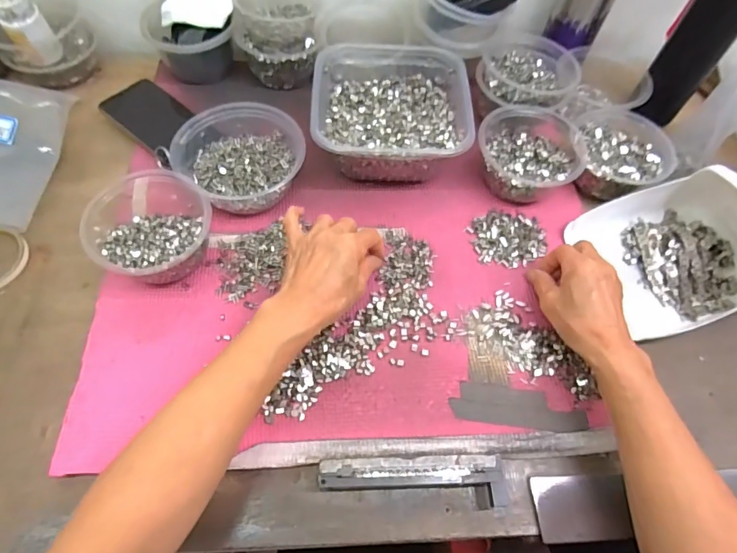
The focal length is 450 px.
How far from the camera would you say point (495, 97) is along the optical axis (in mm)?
532

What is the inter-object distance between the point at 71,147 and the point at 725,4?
751 millimetres

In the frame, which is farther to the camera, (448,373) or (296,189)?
(296,189)

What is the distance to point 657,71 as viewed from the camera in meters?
0.557

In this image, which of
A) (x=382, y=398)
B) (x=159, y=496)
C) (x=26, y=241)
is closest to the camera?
(x=159, y=496)

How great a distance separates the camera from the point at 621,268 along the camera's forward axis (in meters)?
0.494

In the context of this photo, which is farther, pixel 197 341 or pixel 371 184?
pixel 371 184

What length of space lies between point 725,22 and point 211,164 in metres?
0.582

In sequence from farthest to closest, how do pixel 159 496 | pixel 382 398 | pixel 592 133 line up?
pixel 592 133, pixel 382 398, pixel 159 496

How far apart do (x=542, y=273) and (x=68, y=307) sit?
1.564 ft

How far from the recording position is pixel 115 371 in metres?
0.411

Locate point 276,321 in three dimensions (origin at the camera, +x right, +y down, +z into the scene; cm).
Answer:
(-7.4, 3.6, 36.1)

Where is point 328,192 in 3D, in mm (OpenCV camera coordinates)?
(-46, -98, 528)

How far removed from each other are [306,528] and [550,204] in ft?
1.390

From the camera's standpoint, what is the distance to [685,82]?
553 mm

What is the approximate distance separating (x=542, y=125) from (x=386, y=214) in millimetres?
217

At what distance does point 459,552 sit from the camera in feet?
3.068

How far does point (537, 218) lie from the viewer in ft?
1.689

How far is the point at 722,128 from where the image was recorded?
1.634 ft

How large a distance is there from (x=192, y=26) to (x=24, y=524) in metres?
0.563

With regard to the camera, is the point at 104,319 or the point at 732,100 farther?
the point at 732,100

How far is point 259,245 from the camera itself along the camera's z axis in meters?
0.480

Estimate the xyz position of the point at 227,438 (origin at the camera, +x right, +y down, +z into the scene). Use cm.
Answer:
(-9.9, 11.4, 32.1)
